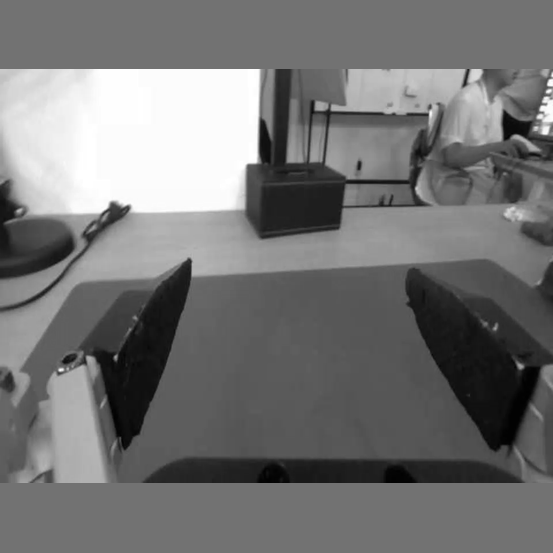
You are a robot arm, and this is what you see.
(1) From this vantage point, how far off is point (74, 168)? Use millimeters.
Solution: Looking through the camera, point (74, 168) is about 606 millimeters away.
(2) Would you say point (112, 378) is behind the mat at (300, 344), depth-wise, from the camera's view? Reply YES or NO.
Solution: NO
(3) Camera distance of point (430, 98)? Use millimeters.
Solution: Point (430, 98) lies at roughly 3183 millimeters from the camera.
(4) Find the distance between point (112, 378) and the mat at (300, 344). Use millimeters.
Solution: The mat at (300, 344) lies at a distance from point (112, 378) of about 302 millimeters.
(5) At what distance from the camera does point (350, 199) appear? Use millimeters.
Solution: The depth of point (350, 199) is 3560 millimeters.
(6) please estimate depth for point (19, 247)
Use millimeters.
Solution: The z-distance from the camera to point (19, 247) is 462 millimeters.
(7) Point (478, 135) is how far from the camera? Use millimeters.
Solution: In camera coordinates, point (478, 135) has a depth of 2013 millimeters.
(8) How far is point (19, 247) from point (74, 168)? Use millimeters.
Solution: The Euclidean distance from point (19, 247) to point (74, 168) measures 202 millimeters.
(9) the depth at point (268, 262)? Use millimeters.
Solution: The distance between the camera and point (268, 262) comes out to 527 millimeters.
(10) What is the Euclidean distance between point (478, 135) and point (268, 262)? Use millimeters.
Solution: distance from point (478, 135) to point (268, 262) is roughly 2218 millimeters
